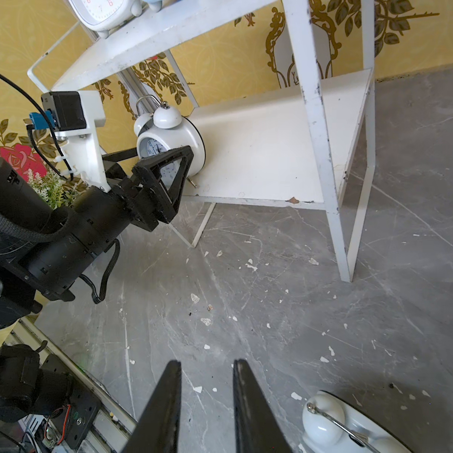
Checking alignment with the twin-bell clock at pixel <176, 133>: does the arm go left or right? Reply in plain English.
Aligning the TCP with the twin-bell clock at pixel <176, 133> requires a shift to the left.
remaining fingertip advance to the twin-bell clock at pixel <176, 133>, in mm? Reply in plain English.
Along where the gripper points, the separation between its tips and the twin-bell clock at pixel <176, 133> is 260 mm.
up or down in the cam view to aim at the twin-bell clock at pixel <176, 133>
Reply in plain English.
In the wrist camera frame, the gripper points at the twin-bell clock at pixel <176, 133> by going up.
